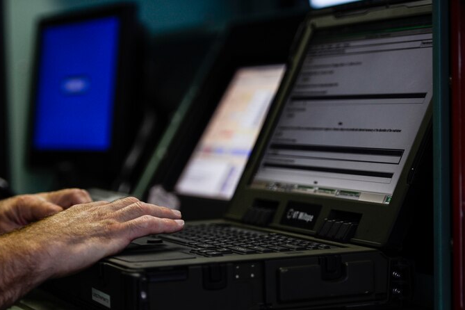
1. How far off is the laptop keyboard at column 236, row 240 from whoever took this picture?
Approx. 1.47 meters
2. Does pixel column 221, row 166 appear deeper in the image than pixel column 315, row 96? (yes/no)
Yes
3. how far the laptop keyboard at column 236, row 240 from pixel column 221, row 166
Approx. 0.63 meters
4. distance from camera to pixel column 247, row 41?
Approx. 2.20 meters
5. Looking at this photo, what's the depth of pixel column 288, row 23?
Approx. 2.13 meters
